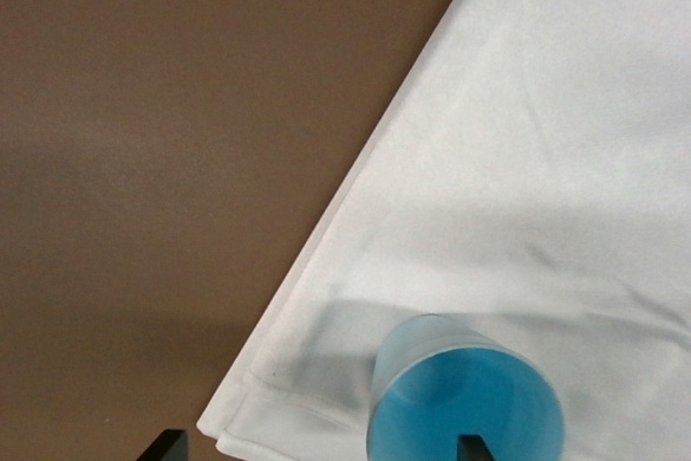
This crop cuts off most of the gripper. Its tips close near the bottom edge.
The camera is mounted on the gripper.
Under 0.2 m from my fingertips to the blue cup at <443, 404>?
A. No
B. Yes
B.
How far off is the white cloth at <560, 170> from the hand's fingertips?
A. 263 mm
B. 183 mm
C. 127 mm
B.
